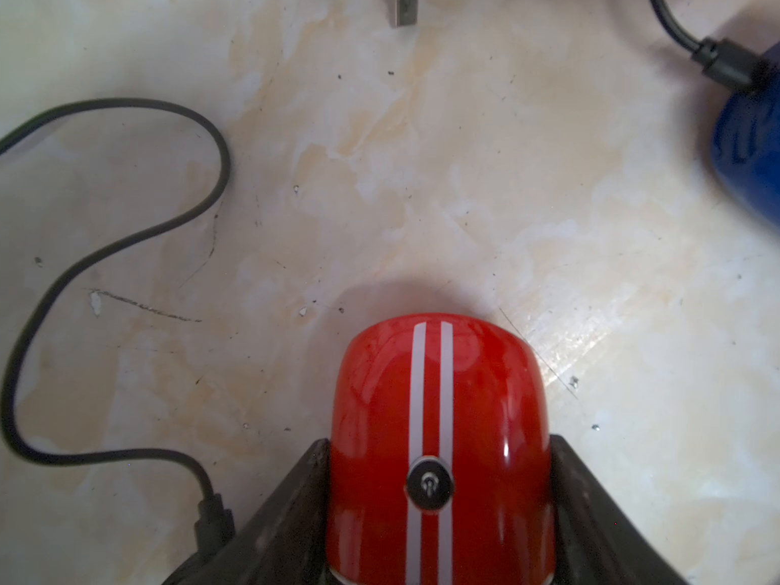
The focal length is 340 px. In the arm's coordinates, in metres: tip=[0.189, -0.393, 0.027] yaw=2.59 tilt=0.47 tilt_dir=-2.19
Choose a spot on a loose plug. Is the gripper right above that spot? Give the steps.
Loose plug: at (404, 9)
Spot straight below the gripper: (430, 463)
Offset right in the image ≈ -0.008 m
Offset up in the image ≈ 0.128 m
Image right, in the arm's axes = (cos(yaw), sin(yaw)) = (cos(2.59), sin(2.59)) = (-0.852, 0.524)
Image up, in the arm's axes = (-sin(yaw), cos(yaw)) = (-0.524, -0.852)
Move = offset right × image right + offset up × image up = -0.008 × (-0.852, 0.524) + 0.128 × (-0.524, -0.852) = (-0.060, -0.113) m
Goal = tip + move = (0.189, -0.393) + (-0.060, -0.113) = (0.129, -0.506) m
Distance to move = √((-0.060)² + (-0.113)²) = 0.128 m
Lined up (within 0.02 m)? 0.128 ≥ 0.02, so no
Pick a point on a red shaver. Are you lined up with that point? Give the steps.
Red shaver: at (472, 379)
Spot straight below the gripper: (430, 463)
Offset right in the image ≈ 0.009 m
Offset up in the image ≈ 0.028 m
Image right, in the arm's axes = (cos(yaw), sin(yaw)) = (cos(2.59), sin(2.59)) = (-0.852, 0.524)
Image up, in the arm's axes = (-sin(yaw), cos(yaw)) = (-0.524, -0.852)
Move = offset right × image right + offset up × image up = 0.009 × (-0.852, 0.524) + 0.028 × (-0.524, -0.852) = (-0.022, -0.019) m
Goal = tip + move = (0.189, -0.393) + (-0.022, -0.019) = (0.167, -0.412) m
Distance to move = √((-0.022)² + (-0.019)²) = 0.029 m
Lined up (within 0.02 m)? 0.029 ≥ 0.02, so no
